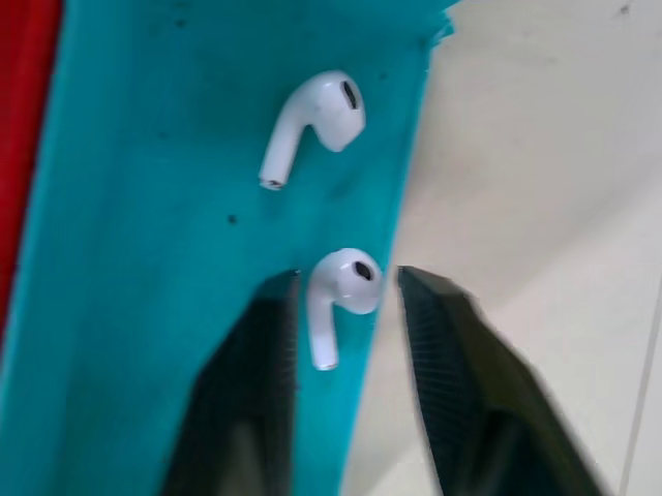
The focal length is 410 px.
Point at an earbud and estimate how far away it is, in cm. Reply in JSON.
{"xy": [345, 279], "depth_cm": 10.9}
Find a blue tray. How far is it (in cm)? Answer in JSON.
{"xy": [214, 87], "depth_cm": 10.4}
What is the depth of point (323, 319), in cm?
11.5
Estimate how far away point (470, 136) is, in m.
0.128
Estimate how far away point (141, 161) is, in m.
0.093
